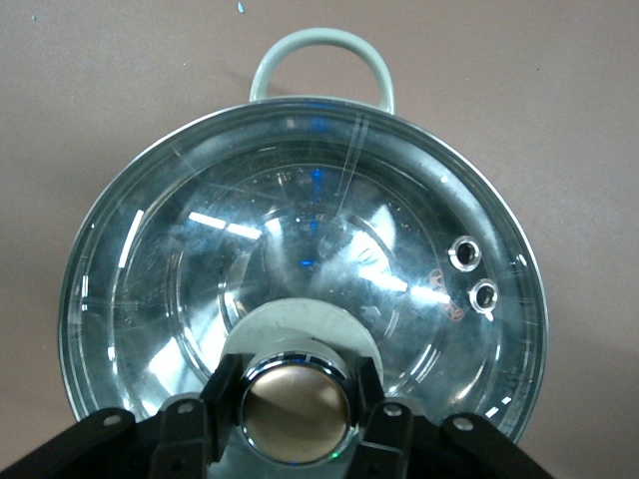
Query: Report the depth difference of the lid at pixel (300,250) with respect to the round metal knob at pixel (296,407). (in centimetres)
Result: 7
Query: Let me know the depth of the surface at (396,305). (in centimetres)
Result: 20
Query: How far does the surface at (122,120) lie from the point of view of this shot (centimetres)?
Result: 31
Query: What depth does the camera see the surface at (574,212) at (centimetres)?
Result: 32
